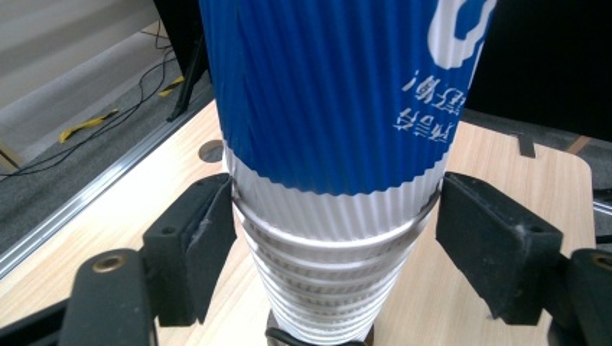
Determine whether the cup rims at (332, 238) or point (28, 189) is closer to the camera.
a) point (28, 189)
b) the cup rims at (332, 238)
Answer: b) the cup rims at (332, 238)
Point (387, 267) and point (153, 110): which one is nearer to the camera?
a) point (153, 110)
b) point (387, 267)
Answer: b) point (387, 267)
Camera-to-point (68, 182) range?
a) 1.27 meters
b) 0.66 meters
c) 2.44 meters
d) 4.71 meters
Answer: a) 1.27 meters
